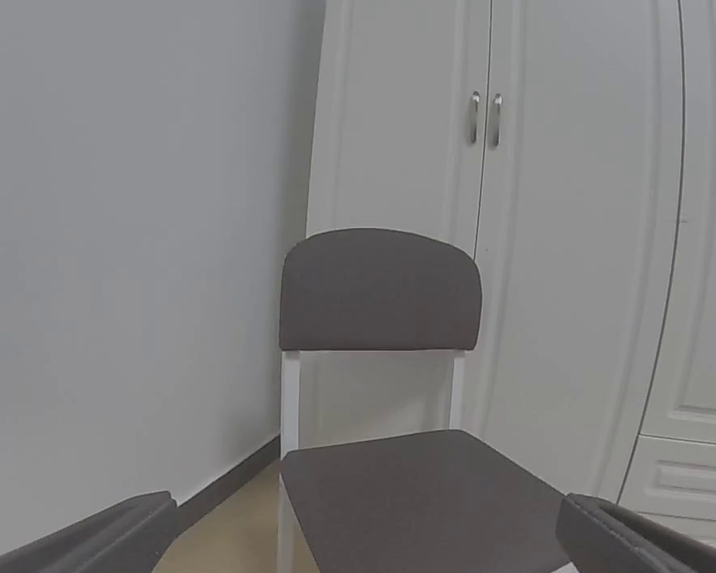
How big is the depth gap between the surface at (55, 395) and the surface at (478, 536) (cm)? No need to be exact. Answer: 18 centimeters.
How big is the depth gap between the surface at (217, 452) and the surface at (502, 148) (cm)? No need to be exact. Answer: 28 centimeters.
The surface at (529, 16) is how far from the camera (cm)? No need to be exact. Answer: 75 centimeters.
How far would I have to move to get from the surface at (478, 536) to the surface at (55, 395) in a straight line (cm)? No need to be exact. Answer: 72 centimeters.
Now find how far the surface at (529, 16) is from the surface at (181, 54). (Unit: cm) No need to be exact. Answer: 74 centimeters.
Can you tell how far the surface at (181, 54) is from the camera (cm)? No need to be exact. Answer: 81 centimeters.
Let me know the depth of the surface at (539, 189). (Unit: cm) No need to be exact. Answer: 79 centimeters.
